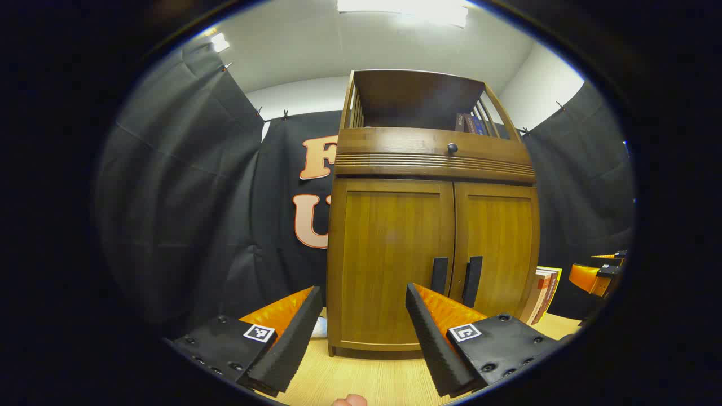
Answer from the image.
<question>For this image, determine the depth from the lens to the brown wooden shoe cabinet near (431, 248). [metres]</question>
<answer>0.367 metres</answer>
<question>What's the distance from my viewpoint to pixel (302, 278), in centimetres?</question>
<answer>91.5 centimetres</answer>
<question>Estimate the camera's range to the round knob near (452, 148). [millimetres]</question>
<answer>374 millimetres</answer>
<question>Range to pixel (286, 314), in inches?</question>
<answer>3.6 inches</answer>
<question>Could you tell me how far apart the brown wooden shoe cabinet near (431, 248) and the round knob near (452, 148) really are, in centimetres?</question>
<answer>27.4 centimetres</answer>
